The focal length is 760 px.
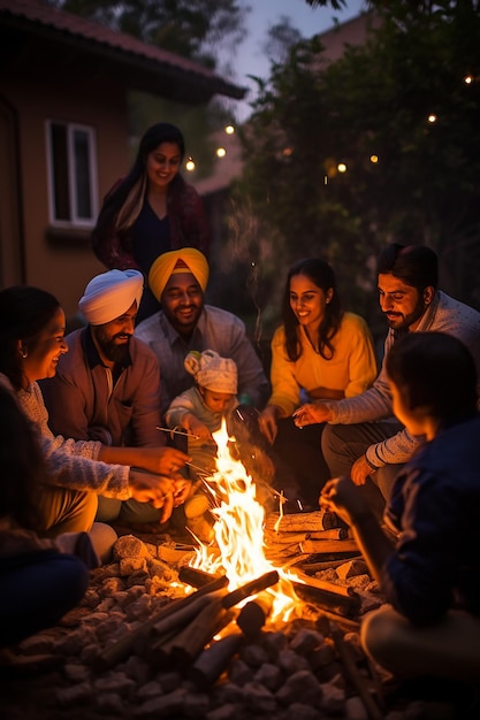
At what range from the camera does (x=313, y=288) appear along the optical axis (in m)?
5.54

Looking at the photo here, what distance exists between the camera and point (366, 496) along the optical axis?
506 cm

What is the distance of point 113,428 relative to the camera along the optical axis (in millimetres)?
5176

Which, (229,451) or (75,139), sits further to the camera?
(75,139)

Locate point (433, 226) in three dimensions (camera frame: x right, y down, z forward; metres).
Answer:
(2.78, -1.93, 10.88)

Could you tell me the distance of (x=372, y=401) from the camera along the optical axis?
203 inches

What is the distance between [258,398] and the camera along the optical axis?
6.26 meters

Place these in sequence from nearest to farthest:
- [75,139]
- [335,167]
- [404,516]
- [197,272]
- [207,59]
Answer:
[404,516], [197,272], [335,167], [75,139], [207,59]

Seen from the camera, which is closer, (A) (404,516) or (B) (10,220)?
(A) (404,516)

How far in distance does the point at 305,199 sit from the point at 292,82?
1698mm

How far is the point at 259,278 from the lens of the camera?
43.8ft

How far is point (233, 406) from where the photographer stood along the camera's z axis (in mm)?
5680

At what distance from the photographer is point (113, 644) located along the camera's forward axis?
10.9 ft

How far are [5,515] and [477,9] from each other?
7312mm

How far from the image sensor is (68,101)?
12.1 meters

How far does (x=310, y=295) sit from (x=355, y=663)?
293 cm

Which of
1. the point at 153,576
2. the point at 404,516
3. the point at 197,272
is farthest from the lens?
the point at 197,272

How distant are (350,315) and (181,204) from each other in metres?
1.90

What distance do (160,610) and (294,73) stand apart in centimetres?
923

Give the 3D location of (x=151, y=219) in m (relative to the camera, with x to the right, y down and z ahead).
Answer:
(-0.77, -1.23, 6.60)

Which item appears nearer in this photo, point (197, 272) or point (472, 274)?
point (197, 272)

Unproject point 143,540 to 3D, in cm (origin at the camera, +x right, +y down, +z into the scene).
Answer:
(-65, 120, 506)

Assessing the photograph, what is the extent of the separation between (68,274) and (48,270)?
37 cm
